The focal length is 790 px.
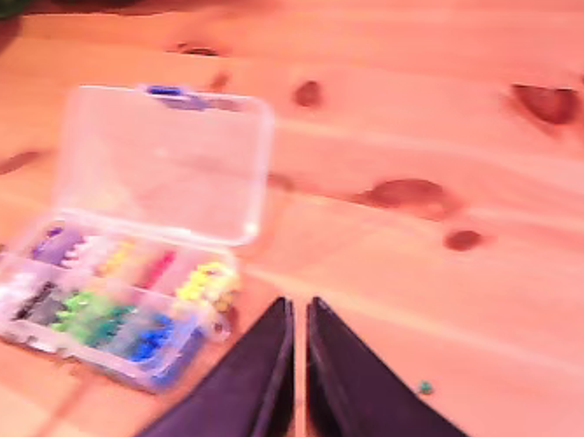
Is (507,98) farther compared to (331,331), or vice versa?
(507,98)

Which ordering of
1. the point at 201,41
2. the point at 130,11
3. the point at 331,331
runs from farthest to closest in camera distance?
1. the point at 130,11
2. the point at 201,41
3. the point at 331,331

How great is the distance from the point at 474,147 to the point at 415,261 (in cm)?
6.9

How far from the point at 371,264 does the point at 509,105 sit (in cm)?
10.8

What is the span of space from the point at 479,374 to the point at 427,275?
5.0cm

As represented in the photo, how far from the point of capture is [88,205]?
0.419m

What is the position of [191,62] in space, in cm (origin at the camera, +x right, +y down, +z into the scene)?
(-6.4, -10.0, 49.8)

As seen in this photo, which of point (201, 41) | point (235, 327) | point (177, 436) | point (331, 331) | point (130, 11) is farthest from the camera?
point (130, 11)

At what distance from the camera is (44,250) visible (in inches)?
15.35

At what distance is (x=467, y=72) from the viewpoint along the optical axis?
0.394 meters

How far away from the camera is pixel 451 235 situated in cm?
32.0

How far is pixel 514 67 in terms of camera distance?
1.258 ft

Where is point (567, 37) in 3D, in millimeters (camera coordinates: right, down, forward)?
(136, -90, 388)

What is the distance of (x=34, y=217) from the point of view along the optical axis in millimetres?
429

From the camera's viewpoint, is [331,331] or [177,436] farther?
[331,331]

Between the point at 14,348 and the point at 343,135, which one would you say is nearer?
the point at 14,348

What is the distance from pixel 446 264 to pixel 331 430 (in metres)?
0.217

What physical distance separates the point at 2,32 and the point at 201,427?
2.059 ft

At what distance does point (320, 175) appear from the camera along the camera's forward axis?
37.4cm

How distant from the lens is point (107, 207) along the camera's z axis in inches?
16.26

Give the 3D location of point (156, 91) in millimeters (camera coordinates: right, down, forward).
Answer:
(-65, -61, 374)

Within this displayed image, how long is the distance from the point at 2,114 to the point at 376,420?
1.627 feet

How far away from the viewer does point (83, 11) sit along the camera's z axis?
620 mm
